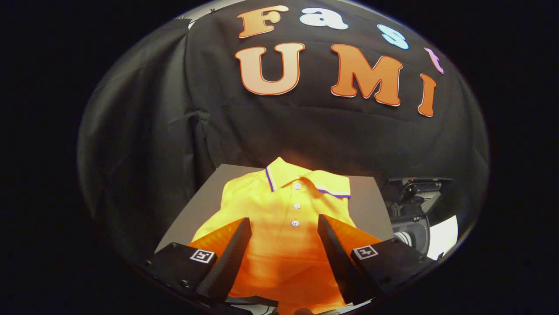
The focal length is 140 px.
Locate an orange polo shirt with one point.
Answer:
(286, 206)

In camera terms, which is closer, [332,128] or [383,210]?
[383,210]

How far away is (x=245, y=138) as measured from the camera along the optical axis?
0.739 meters

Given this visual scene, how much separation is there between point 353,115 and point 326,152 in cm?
26.4

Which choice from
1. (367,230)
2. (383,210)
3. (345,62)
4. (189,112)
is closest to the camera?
(367,230)

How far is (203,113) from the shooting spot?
67.5cm

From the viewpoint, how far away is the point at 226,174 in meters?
0.384

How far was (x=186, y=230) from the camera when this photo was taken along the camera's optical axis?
0.213m

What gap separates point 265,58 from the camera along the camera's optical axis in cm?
45.6

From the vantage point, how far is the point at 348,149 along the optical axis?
2.238 ft

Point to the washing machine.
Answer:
[415,218]

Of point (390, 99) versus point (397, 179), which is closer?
point (390, 99)

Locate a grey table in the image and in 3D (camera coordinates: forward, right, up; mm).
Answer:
(201, 206), at (281, -198, -129)

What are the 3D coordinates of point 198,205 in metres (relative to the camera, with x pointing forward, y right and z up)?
(0.280, -0.209, -0.129)

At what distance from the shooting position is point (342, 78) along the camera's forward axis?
0.474 metres

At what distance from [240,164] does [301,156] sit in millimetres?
381

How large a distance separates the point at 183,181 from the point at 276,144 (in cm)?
67.1

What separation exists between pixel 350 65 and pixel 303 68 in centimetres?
21.7

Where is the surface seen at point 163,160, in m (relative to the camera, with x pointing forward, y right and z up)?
(0.576, -0.680, -0.006)

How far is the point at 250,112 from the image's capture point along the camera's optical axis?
0.643m
